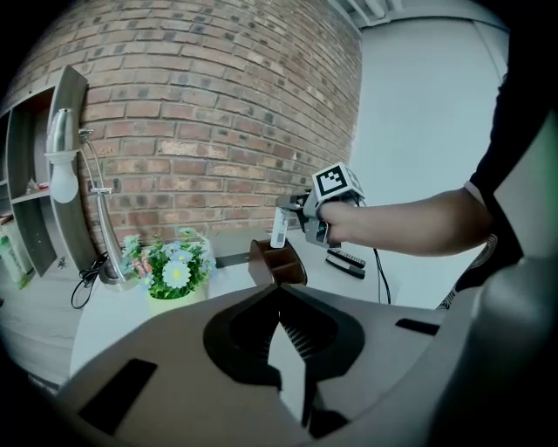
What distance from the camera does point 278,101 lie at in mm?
439

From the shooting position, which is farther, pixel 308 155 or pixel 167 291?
pixel 308 155

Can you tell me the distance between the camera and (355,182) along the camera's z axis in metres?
0.22

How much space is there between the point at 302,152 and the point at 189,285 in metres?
0.69

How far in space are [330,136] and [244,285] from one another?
33.84 inches

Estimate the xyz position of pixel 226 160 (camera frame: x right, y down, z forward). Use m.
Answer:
(-0.185, -0.224, 0.440)

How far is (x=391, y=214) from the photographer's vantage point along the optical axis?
6.40 inches

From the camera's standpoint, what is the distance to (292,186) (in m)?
0.66

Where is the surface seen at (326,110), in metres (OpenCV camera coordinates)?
(0.278, -0.622, 0.583)

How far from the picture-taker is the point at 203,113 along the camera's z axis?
32.8 centimetres

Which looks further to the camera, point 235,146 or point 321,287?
point 235,146

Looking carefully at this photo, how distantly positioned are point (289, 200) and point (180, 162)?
1.239 feet

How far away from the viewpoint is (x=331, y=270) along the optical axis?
482 millimetres

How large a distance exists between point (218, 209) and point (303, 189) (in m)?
0.46

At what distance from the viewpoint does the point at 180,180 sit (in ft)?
1.23

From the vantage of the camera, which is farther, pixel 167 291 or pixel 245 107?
pixel 245 107

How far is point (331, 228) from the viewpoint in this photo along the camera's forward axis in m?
0.24

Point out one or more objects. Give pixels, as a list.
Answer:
- brown container [277,263]
